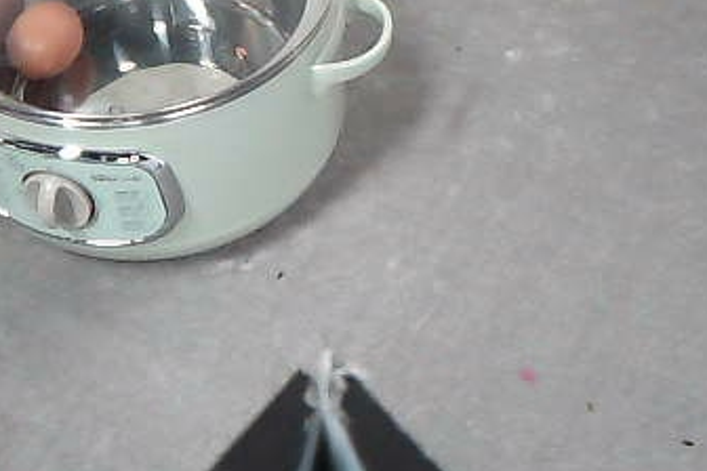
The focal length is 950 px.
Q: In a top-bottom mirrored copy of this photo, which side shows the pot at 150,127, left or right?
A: Left.
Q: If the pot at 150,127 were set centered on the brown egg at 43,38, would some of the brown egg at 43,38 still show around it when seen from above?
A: No.
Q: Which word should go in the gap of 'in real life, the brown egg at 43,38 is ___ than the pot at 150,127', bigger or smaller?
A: Smaller.
